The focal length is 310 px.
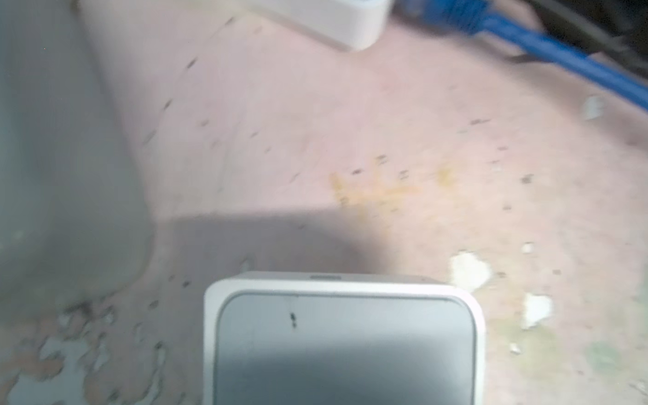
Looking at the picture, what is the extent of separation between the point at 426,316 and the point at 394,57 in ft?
0.349

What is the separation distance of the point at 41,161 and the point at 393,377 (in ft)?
0.303

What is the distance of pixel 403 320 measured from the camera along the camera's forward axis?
0.072 meters

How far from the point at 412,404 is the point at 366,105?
104 millimetres

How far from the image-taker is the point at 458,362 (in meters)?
0.070

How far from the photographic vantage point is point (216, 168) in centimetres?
12.0

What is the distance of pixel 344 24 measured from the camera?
122 mm

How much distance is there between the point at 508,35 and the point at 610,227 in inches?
3.77

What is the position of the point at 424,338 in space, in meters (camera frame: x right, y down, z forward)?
(0.025, 0.031, 0.071)

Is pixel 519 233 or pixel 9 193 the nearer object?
pixel 9 193

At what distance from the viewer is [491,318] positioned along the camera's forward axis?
0.122 m

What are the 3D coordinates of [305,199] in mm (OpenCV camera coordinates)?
(-7, 0, 122)

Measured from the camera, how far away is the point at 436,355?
0.070 m

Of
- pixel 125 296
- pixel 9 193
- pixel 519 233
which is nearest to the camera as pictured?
pixel 9 193

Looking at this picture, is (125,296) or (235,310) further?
(125,296)

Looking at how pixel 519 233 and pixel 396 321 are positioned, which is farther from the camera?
pixel 519 233

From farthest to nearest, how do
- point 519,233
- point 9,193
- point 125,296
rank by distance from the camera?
1. point 519,233
2. point 125,296
3. point 9,193

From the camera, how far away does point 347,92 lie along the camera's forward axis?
0.437ft

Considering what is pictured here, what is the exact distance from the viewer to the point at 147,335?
0.105 metres

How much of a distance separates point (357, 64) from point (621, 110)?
0.432 feet

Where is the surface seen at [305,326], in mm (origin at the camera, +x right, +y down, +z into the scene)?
(-4, 28, 72)

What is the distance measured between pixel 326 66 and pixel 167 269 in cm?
9.5

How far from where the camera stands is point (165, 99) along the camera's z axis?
12.3cm
